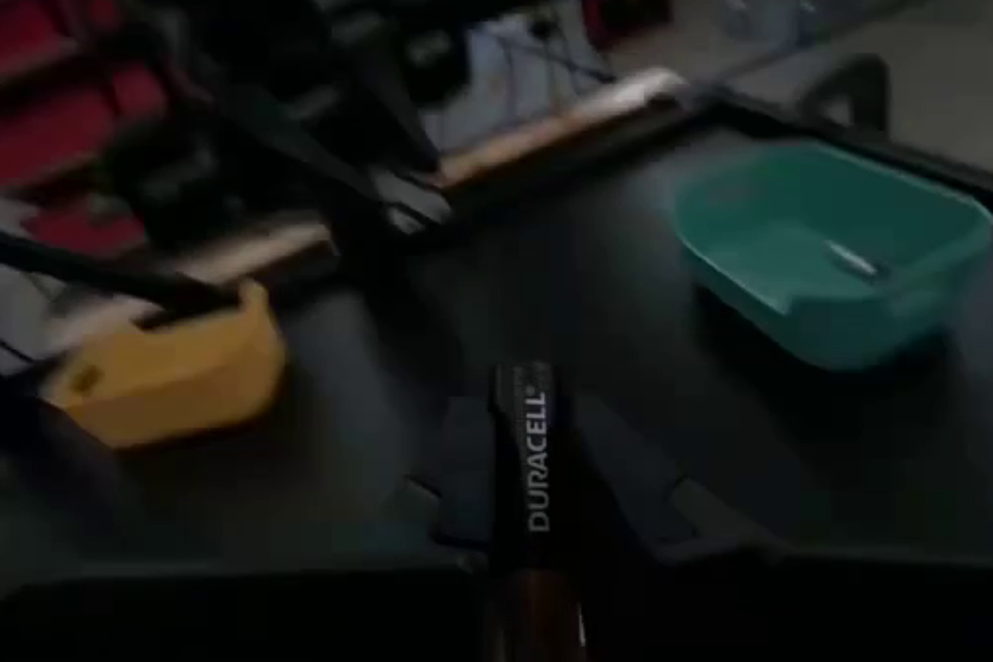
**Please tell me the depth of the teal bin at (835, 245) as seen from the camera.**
~396 mm

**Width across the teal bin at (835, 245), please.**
~161 mm

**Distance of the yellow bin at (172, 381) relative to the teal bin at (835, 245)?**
~432 mm

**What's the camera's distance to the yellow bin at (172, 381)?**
~415 mm

